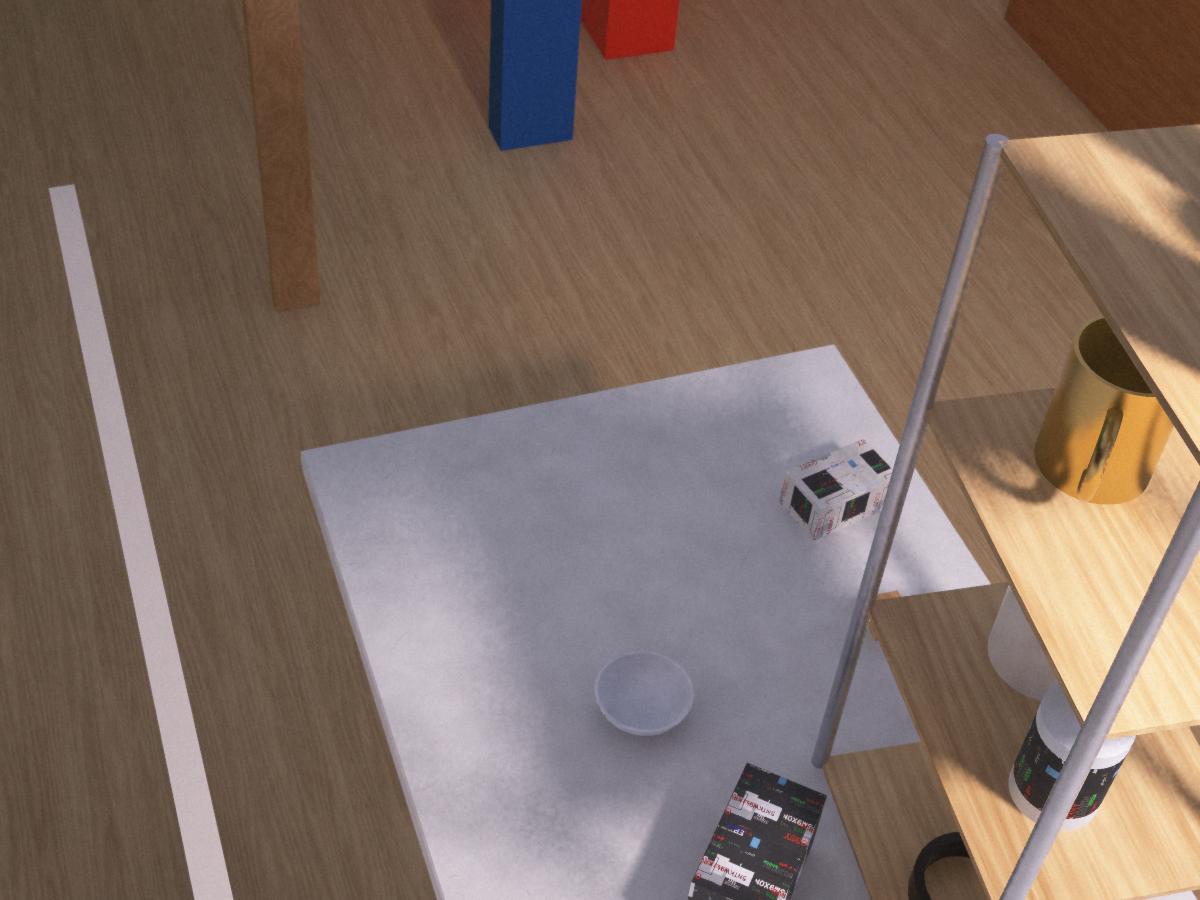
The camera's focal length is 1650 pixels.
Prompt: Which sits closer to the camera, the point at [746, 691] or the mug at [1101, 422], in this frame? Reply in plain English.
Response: Between the point at [746, 691] and the mug at [1101, 422], the lens is nearest to the mug at [1101, 422].

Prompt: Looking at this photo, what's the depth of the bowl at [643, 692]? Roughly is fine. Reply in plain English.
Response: The image puts the bowl at [643, 692] at a depth of 1.4 m.

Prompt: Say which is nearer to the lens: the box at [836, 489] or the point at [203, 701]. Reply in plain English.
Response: Of the box at [836, 489] and the point at [203, 701], the camera is closer to the box at [836, 489].

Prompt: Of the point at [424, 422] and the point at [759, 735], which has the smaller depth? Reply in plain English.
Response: Between the point at [424, 422] and the point at [759, 735], the one that comes first in depth is the point at [759, 735].

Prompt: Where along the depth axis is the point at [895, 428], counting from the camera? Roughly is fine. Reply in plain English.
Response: The distance from the camera to the point at [895, 428] is 2.6 m.

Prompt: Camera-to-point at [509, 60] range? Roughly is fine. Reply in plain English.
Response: The z-distance from the camera to the point at [509, 60] is 2.9 m.

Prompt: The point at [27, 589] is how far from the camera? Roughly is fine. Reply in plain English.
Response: From the lens, the point at [27, 589] is about 2.2 m away.

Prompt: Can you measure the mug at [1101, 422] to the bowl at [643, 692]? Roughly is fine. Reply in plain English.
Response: Straight-line distance, the mug at [1101, 422] to the bowl at [643, 692]: 0.6 m.

